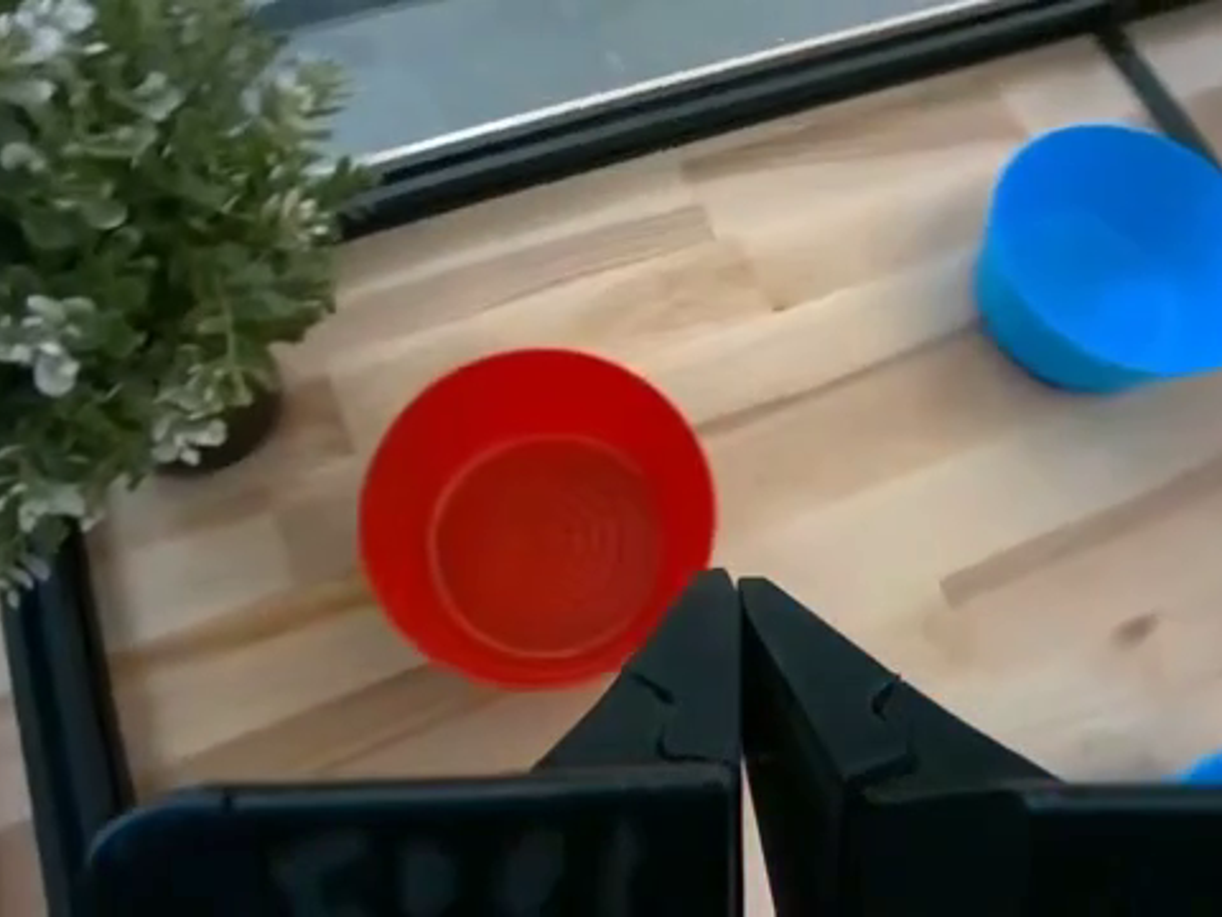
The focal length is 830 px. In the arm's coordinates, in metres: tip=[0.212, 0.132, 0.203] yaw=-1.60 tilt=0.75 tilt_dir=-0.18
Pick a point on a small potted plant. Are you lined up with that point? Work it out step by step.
Small potted plant: pixel (24, 243)
Where the gripper would land if lowered straight down: (620, 734)
Gap right in the picture ≈ -0.131 m
Gap up in the picture ≈ 0.076 m
Picture right, in the arm's axes = (cos(yaw), sin(yaw)) = (cos(-1.60), sin(-1.60)) = (-0.029, -1.000)
Picture up, in the arm's axes = (-sin(yaw), cos(yaw)) = (1.000, -0.029)
Move = gap right × picture right + gap up × picture up = -0.131 × (-0.029, -1.000) + 0.076 × (1.000, -0.029) = (0.080, 0.129) m
Target = tip + move = (0.212, 0.132) + (0.080, 0.129) = (0.292, 0.261) m
Length of the move = √(0.080² + 0.129²) = 0.152 m
Lined up (within 0.02 m)? 0.152 ≥ 0.02, so no
